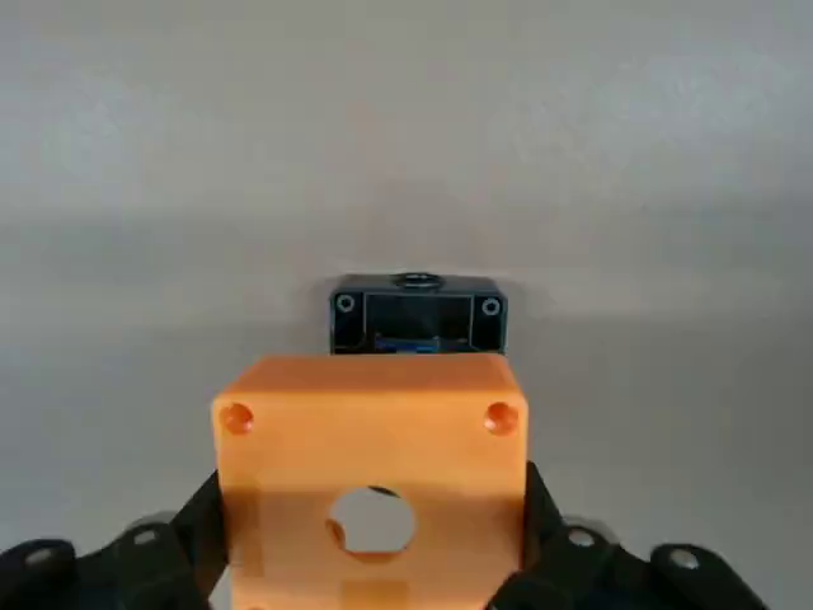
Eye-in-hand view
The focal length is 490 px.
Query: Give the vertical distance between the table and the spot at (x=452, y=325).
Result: 3.2 centimetres
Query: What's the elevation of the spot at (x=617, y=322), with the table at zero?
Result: 0.0 centimetres
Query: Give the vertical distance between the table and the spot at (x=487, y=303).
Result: 3.0 centimetres
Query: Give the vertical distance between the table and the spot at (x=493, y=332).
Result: 3.1 centimetres
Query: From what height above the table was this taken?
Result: 21.9 centimetres
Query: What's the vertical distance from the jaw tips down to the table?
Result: 8.1 centimetres
